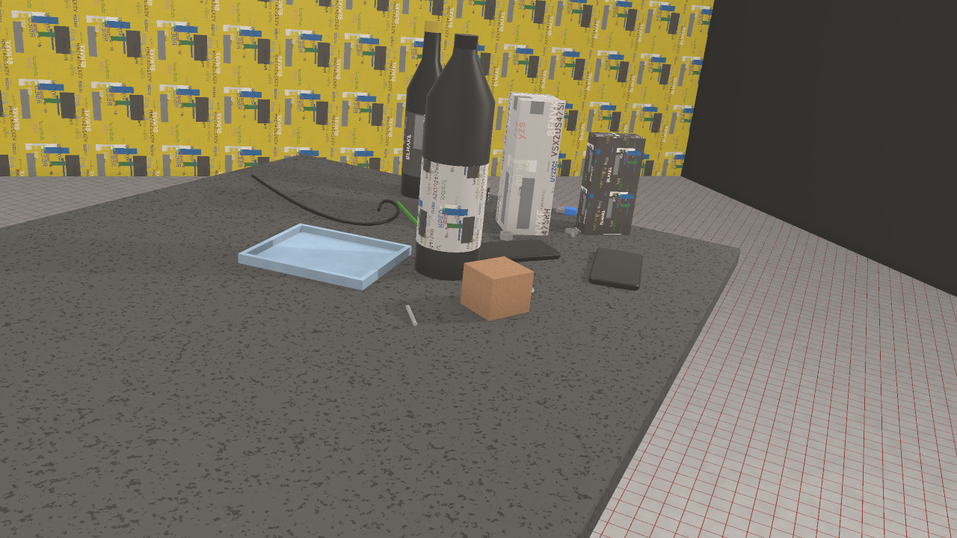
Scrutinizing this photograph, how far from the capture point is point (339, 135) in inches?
178.45

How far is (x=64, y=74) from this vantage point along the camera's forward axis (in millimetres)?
3920

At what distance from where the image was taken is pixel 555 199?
15.046 feet

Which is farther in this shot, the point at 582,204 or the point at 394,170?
the point at 394,170

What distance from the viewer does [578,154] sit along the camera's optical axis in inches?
202.72

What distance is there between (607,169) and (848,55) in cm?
349.2

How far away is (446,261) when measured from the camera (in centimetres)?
104.2

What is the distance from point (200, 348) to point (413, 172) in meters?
0.658

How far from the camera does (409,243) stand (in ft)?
3.868

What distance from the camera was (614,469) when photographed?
67.7cm

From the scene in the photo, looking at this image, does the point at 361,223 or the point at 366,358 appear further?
the point at 361,223

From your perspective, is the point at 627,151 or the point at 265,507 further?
the point at 627,151

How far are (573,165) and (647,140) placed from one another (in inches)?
22.09

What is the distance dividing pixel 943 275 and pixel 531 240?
3.240 meters

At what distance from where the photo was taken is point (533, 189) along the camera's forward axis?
4.082 ft

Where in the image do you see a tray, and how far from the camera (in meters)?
(327, 255), 1.086 meters

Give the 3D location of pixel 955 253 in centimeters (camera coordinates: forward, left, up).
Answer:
(364.1, -218.8, 7.0)

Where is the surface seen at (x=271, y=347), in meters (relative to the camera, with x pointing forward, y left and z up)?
(0.826, 0.215, -0.081)
